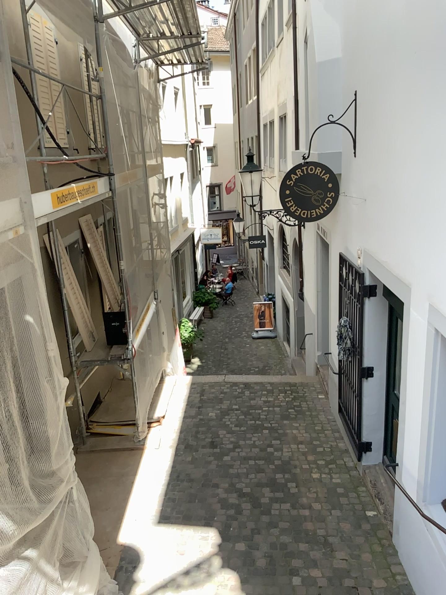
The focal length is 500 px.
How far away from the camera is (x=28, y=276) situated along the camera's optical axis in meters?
2.80

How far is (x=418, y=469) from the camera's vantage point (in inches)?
133

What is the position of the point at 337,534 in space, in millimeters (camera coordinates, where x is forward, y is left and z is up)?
(4328, -985, -2082)

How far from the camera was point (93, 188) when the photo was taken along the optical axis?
4305 millimetres

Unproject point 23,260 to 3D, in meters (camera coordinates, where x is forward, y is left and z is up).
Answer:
(2.76, 1.12, 0.20)

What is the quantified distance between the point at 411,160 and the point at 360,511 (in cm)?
326

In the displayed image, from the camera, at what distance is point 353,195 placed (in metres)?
4.72

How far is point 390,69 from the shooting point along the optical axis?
11.6ft

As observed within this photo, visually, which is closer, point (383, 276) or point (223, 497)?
point (383, 276)

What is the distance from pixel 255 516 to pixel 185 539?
0.70 meters

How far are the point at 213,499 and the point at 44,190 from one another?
3.33 metres

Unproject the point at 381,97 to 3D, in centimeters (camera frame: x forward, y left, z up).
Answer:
(377, -119, 150)

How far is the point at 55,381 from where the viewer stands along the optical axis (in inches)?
120

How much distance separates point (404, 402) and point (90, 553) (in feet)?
8.28

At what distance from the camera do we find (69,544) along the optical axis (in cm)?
343

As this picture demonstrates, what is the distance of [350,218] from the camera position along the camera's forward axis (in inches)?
193

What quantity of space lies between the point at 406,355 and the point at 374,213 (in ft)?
4.25

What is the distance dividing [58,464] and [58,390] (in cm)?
49

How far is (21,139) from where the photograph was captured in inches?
109
